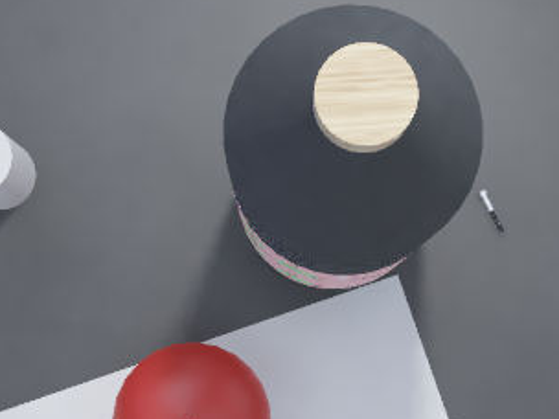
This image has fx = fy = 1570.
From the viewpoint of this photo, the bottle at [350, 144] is 45.4 cm away.
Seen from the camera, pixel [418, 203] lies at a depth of 50.7 cm.
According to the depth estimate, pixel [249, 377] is 70.6 cm from the camera.
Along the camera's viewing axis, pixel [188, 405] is 68.7 cm out.
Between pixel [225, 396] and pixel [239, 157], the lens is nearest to pixel [239, 157].
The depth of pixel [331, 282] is 65.7 cm.
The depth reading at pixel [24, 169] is 73.1 cm.
